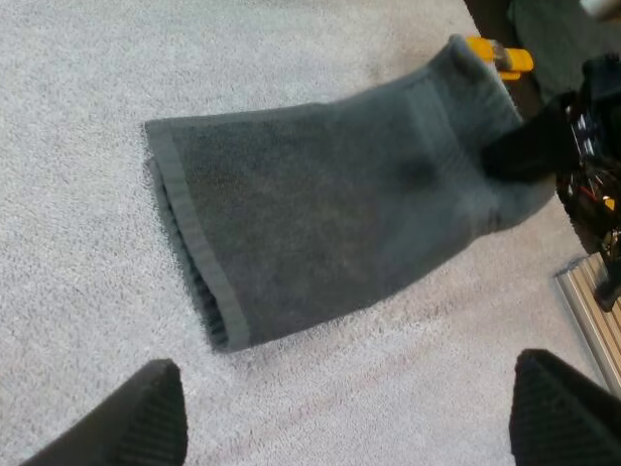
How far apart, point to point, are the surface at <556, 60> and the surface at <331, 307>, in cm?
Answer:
89.0
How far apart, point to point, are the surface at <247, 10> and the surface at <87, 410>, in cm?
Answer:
31.0
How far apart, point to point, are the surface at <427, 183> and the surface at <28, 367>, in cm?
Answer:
32.0
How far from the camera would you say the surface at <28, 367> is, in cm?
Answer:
28.3
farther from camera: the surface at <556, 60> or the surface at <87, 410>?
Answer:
surface at <556, 60>
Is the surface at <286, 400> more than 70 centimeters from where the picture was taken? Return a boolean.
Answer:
False
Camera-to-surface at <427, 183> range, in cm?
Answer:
49.0
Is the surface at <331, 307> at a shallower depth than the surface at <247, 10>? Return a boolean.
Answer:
True
